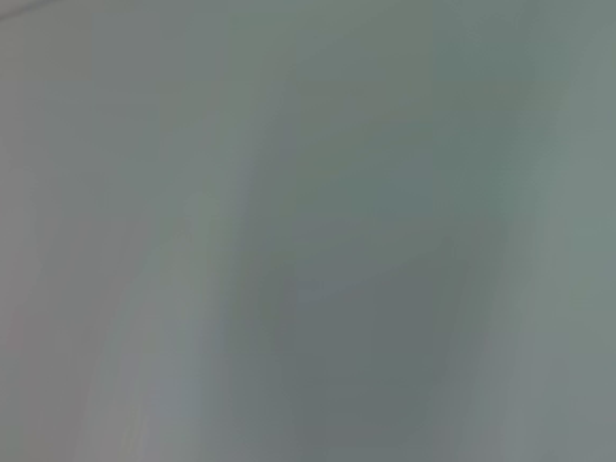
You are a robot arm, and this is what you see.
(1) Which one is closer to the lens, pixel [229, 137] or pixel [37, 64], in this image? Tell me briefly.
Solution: For pixel [229, 137] versus pixel [37, 64], closer to the camera is pixel [229, 137].
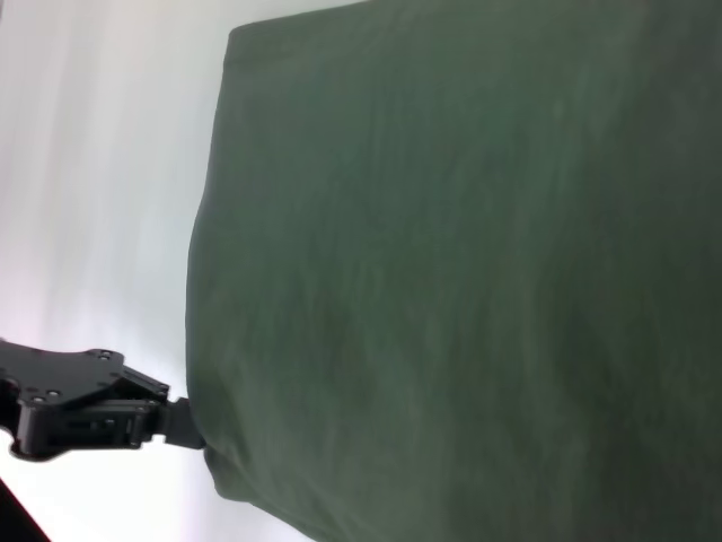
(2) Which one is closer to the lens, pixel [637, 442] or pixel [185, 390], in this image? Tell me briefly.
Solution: For pixel [637, 442] versus pixel [185, 390], closer to the camera is pixel [637, 442].
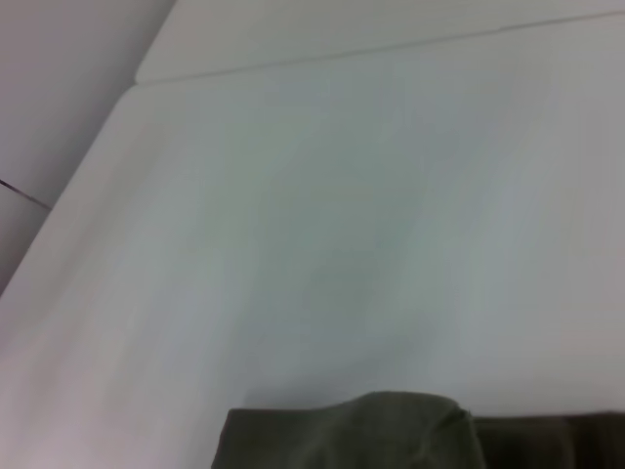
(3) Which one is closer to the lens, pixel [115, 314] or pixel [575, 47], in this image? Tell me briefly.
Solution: For pixel [115, 314] versus pixel [575, 47], closer to the camera is pixel [575, 47].
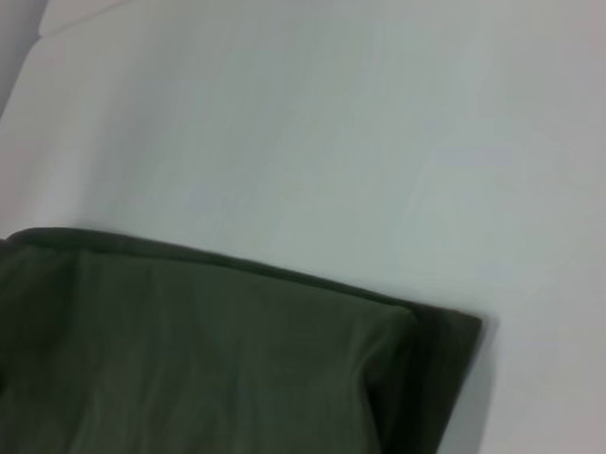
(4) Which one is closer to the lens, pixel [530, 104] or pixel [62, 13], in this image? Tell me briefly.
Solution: For pixel [530, 104] versus pixel [62, 13], closer to the camera is pixel [530, 104].
